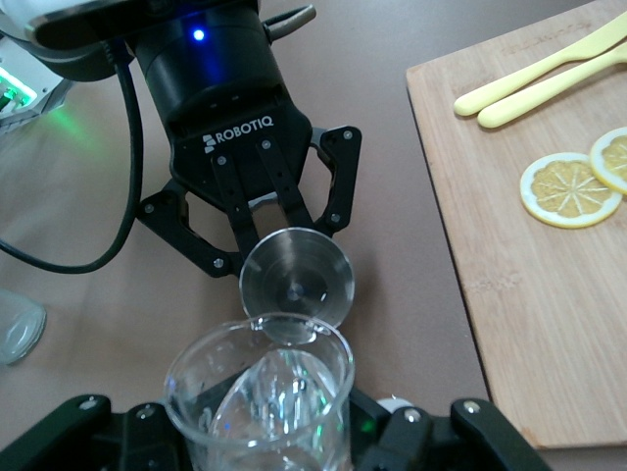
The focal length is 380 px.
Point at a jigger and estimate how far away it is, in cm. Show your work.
Location: (297, 280)
Opposite edges: (242, 268), (355, 281)
Apparent size = sqrt((355 - 242)^2 + (281 - 268)^2) = 114 px
Actual size: about 5.6 cm
Distance = focal length * actual size / apparent size = 380 * 5.6 / 114 = 18.7 cm
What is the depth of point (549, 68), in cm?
30.1
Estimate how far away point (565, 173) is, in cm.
25.5
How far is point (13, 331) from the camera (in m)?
0.400
